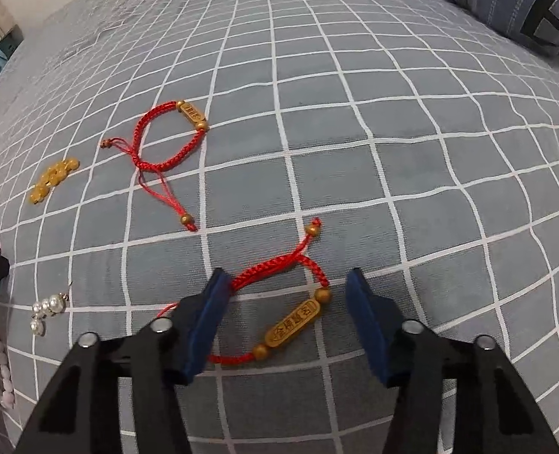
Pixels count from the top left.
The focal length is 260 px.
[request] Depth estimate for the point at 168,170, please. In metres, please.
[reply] 0.151 metres
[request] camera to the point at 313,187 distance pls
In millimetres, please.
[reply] 138 millimetres
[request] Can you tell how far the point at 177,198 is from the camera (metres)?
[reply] 0.143 metres
